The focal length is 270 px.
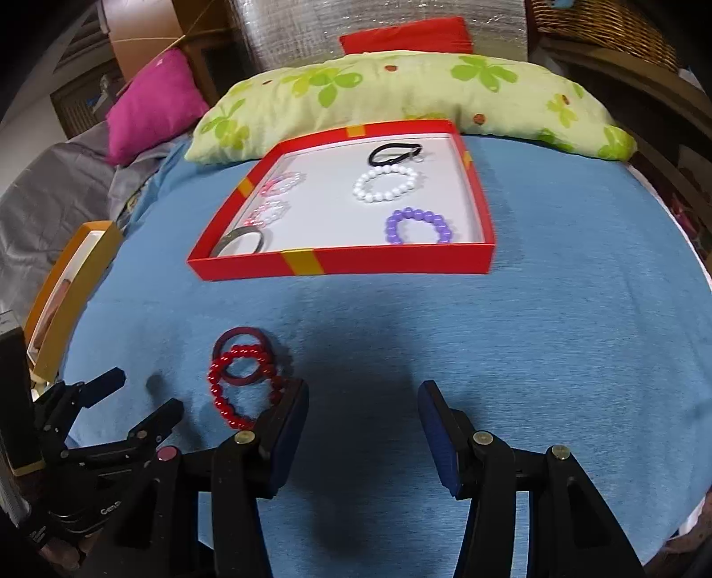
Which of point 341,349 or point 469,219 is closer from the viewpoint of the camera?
point 341,349

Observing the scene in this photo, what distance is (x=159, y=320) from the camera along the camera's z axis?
0.231 metres

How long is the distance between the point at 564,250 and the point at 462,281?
11.0 centimetres

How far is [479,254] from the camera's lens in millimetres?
168

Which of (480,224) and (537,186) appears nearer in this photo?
(480,224)

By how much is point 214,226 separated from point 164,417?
0.203 metres

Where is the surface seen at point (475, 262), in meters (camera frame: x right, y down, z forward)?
(0.079, -0.035, 0.176)

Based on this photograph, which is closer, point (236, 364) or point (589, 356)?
point (589, 356)

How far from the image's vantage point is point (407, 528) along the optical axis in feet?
0.365

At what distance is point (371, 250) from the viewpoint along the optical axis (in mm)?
180

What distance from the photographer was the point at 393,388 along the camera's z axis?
0.154 m

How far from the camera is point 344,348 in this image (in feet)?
0.570

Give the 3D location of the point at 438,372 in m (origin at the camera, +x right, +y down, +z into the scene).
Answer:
(0.045, 0.035, 0.153)

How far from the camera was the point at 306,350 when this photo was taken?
0.585 feet

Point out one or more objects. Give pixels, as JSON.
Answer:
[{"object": "grey bangle", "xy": [242, 240]}, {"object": "black hair tie", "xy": [394, 153]}, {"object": "white bead bracelet", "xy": [384, 184]}]

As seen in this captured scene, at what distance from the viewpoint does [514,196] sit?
0.754ft

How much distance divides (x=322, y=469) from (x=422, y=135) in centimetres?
40.0

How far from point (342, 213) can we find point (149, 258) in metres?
0.305
